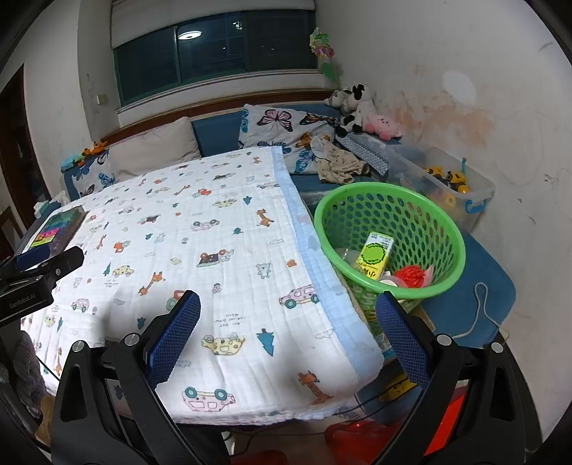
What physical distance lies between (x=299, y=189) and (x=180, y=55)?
1.887 m

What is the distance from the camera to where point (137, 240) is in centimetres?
35.3

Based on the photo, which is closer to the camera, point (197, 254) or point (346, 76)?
point (197, 254)

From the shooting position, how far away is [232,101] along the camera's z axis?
1.415 meters

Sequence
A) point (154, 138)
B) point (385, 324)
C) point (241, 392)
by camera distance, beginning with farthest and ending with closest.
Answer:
point (154, 138) > point (241, 392) > point (385, 324)

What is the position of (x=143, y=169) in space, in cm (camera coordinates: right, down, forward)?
(-86.4, -37.0, 108.6)

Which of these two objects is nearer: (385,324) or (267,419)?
(385,324)

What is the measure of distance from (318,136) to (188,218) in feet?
3.644

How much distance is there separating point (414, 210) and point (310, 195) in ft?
2.124

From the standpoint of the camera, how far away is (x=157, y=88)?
5.131ft

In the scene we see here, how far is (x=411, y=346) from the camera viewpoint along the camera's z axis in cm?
6.7

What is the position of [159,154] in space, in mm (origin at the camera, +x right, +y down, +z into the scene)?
(-759, -454, 1099)

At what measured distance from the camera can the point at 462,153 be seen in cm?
69.4

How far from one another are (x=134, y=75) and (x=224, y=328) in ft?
8.251

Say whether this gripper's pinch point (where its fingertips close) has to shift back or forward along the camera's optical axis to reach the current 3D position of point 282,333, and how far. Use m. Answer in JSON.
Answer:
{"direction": "forward", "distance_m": 0.089}

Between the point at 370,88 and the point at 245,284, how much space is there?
150.1cm

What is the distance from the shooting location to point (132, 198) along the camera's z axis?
1.649 ft

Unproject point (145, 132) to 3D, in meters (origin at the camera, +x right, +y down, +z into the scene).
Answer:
(-1.097, -0.756, 1.319)

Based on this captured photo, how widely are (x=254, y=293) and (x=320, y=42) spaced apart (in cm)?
163.3

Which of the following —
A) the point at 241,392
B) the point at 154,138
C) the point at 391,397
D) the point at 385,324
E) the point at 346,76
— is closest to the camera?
the point at 385,324

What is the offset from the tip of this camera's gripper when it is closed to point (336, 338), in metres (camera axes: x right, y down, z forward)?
(0.050, 0.076, 0.077)

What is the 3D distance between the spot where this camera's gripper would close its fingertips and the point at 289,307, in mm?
126

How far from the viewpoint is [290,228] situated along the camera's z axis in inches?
13.92

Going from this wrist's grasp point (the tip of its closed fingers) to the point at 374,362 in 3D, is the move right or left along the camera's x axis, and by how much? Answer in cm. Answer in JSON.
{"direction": "right", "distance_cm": 8.7}

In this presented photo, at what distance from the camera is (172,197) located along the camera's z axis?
47.5 cm

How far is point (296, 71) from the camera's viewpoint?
1.715m

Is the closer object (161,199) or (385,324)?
(385,324)
